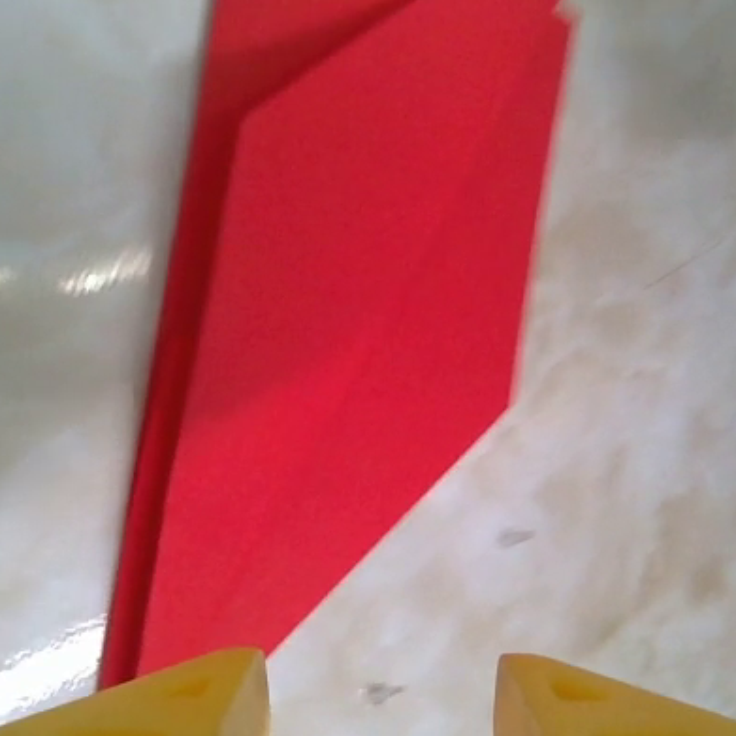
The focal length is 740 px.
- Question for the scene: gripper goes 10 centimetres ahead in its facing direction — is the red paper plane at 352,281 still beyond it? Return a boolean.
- false
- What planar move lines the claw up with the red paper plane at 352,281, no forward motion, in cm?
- left 0.7 centimetres, then up 3.0 centimetres
